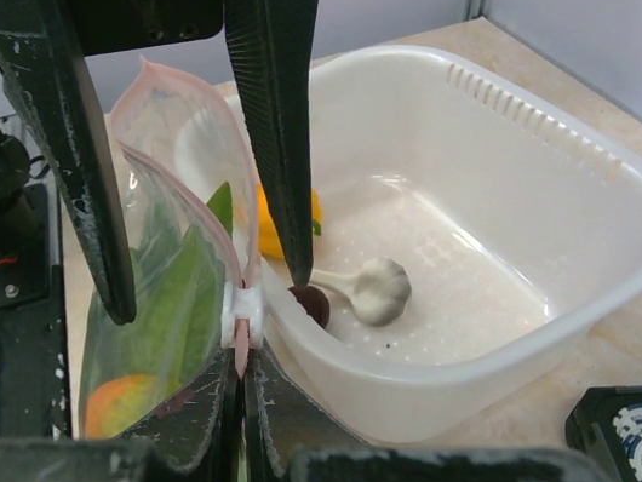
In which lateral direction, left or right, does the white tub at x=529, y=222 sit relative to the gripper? right
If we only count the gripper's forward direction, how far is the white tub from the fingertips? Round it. 25 centimeters
